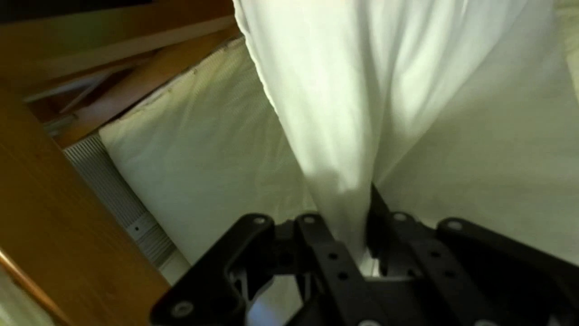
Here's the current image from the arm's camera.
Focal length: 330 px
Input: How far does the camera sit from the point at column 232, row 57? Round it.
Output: 91cm
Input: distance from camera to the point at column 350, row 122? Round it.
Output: 15cm
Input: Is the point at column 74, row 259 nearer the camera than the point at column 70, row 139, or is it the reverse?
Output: the point at column 74, row 259
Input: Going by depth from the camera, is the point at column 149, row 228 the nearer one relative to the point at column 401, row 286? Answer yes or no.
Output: no
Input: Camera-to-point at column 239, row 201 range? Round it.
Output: 119cm
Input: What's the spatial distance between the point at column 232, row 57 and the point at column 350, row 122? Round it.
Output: 83cm
